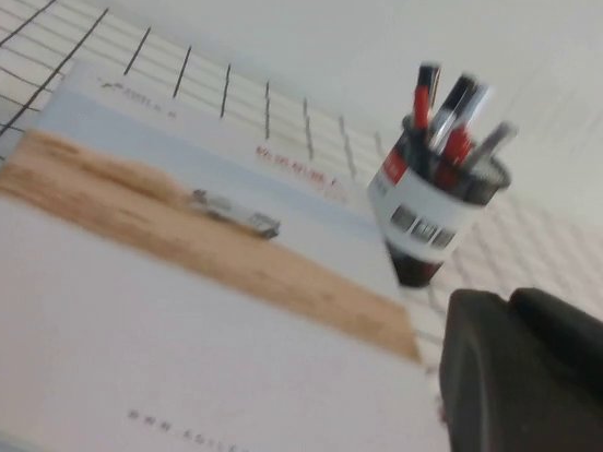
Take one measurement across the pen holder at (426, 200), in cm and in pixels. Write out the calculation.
True size ≈ 7.9 cm
Edge pixels: (371, 181), (467, 231)
Size in the image = √((467 - 371)² + (231 - 181)²) = 108 px
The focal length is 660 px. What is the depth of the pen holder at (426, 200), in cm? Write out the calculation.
Depth = focal length × true size / size in the image = 660 × 7.9 / 108 = 48.3 cm
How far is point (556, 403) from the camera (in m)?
0.074
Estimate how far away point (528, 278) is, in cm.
63.2
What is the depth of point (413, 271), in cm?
50.3
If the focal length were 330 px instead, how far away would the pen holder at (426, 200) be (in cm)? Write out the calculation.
Depth = focal length × true size / size in the image = 330 × 7.9 / 108 = 24.1 cm
